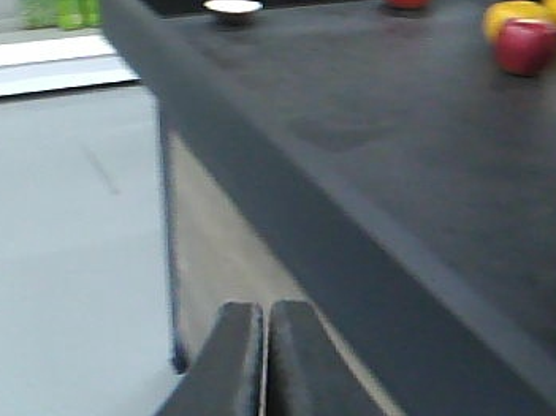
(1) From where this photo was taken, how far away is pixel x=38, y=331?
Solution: About 1.68 meters.
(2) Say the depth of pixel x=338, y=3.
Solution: About 1.38 meters.
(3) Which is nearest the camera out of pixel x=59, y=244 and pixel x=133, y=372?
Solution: Pixel x=133, y=372.
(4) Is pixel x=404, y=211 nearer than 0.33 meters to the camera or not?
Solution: No.
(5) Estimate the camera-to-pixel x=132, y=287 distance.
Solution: About 1.83 meters.
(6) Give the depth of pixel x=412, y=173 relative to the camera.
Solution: About 0.78 meters.
